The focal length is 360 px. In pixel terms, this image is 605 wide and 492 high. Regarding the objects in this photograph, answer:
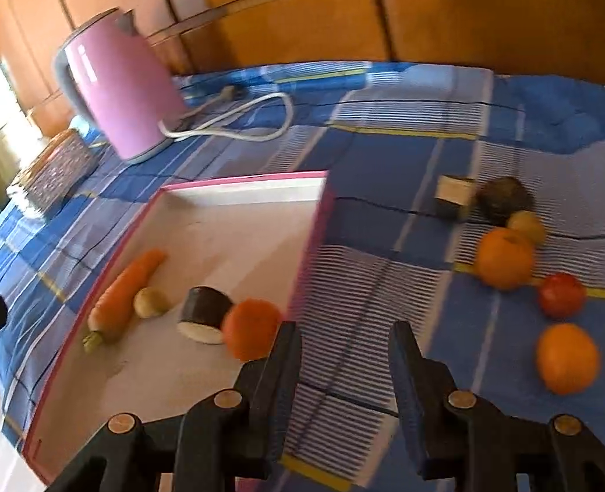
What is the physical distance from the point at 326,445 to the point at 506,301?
139 mm

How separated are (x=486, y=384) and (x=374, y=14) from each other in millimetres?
452

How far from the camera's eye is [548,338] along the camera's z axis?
150 mm

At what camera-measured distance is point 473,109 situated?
31.6 centimetres

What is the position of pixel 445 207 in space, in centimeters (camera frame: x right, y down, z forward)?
(10.3, -2.8, 24.4)

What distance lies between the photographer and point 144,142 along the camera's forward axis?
0.498 meters

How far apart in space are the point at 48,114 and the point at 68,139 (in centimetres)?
79.4

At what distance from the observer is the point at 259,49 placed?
0.518 meters

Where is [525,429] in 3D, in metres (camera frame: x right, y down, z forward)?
(0.051, 0.044, 0.064)

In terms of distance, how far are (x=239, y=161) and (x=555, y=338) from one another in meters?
0.359

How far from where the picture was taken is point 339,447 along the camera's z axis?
168 millimetres

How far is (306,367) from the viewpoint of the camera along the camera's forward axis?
8.26 inches

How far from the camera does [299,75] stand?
50.8cm

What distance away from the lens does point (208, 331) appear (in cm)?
22.2

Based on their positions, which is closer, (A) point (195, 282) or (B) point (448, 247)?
(B) point (448, 247)

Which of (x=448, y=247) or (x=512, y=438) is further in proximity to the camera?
(x=448, y=247)

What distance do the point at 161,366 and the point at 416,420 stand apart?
8.49 inches

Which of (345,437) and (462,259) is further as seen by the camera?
(462,259)

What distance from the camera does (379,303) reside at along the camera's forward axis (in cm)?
22.3

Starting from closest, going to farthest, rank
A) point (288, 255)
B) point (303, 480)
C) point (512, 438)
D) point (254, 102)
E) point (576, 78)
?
1. point (512, 438)
2. point (303, 480)
3. point (288, 255)
4. point (576, 78)
5. point (254, 102)

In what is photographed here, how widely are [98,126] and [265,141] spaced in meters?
0.348

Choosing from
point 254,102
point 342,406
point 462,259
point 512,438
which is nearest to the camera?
point 512,438

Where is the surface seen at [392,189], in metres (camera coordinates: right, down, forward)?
(0.076, -0.049, 0.297)
